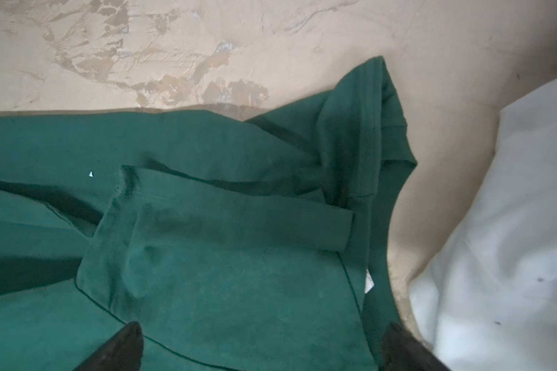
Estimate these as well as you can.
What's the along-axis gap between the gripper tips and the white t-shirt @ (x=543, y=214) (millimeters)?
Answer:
About 41 mm.
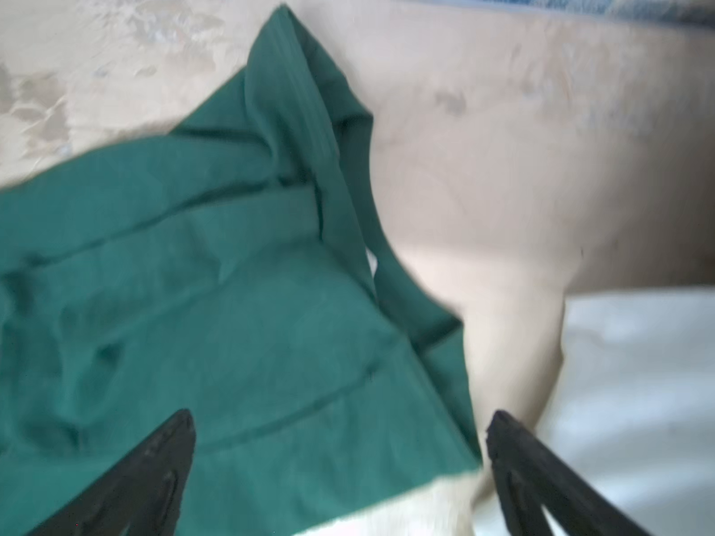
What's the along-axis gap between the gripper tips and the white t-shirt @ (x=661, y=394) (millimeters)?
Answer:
About 36 mm.
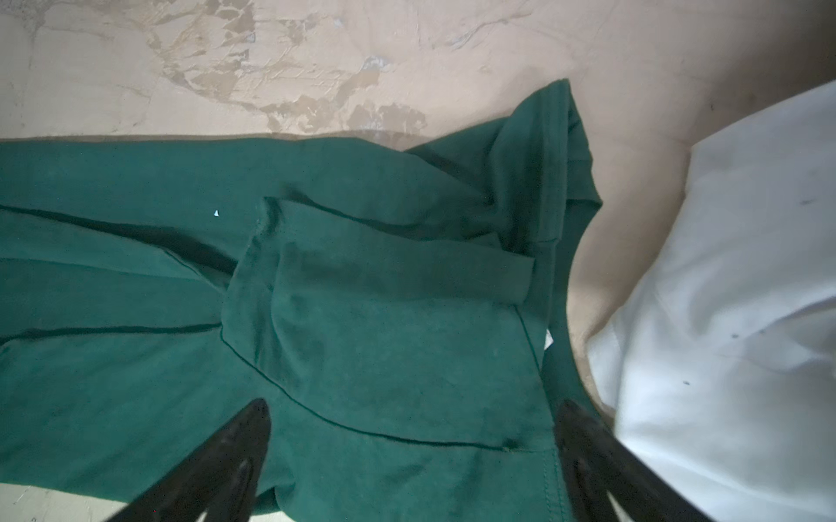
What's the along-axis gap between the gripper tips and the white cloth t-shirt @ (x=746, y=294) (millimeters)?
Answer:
About 40 mm.
